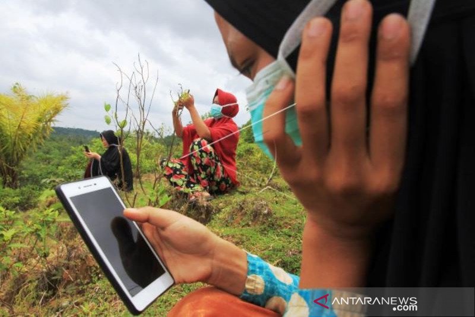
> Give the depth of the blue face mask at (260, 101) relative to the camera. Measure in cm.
~69.1 cm
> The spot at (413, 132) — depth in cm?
~59.2 cm
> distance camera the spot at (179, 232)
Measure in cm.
~91.8 cm
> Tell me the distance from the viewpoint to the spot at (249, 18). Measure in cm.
~64.4 cm
